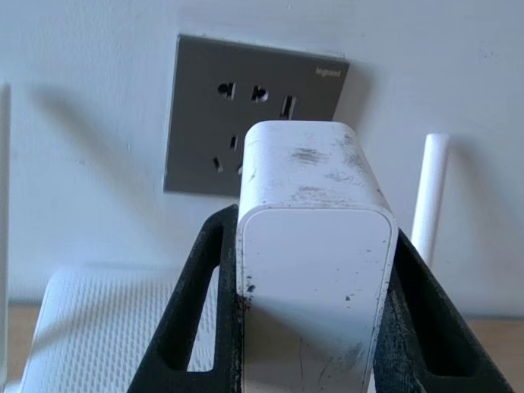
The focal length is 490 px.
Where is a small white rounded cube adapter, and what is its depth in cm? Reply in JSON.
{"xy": [316, 222], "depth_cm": 9.2}
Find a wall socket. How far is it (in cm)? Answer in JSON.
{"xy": [245, 85], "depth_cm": 25.6}
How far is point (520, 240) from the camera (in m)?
0.39
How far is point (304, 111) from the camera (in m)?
0.27
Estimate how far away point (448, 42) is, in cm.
27.7
